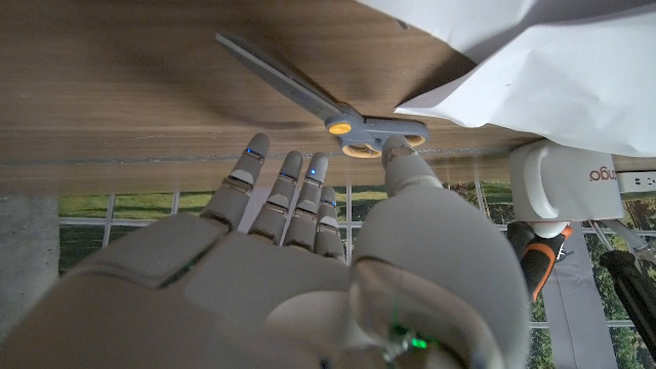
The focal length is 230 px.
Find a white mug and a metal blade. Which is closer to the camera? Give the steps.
White mug: pixel (564, 177), depth ≈ 24.8 cm
Metal blade: pixel (281, 77), depth ≈ 11.3 cm
Depths: 11.3 < 24.8
Closer to the camera: metal blade
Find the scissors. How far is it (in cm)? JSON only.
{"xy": [363, 132], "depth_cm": 18.4}
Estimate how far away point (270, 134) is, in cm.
21.4
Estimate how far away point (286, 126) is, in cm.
19.8
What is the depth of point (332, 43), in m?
0.109
